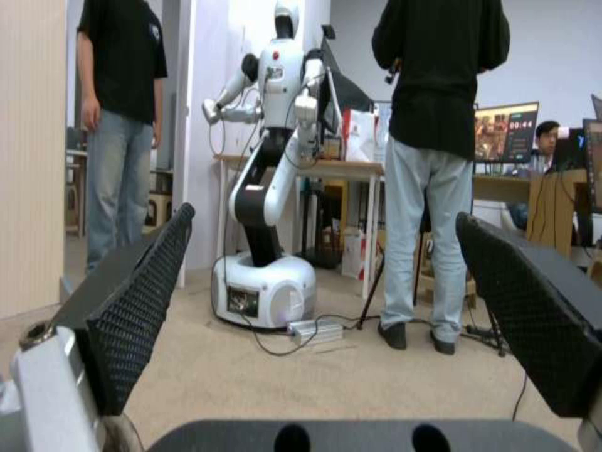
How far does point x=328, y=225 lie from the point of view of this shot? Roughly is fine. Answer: 3.6 metres
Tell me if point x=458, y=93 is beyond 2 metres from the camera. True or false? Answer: False
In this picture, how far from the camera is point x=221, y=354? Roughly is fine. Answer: 1.2 metres
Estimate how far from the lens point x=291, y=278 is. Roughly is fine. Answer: 1.4 metres
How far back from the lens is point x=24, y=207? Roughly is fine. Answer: 1.4 metres
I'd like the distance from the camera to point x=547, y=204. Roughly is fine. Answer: 1.7 metres
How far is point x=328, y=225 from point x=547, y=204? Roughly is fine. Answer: 2.2 metres
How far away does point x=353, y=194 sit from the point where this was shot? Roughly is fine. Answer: 3.6 metres
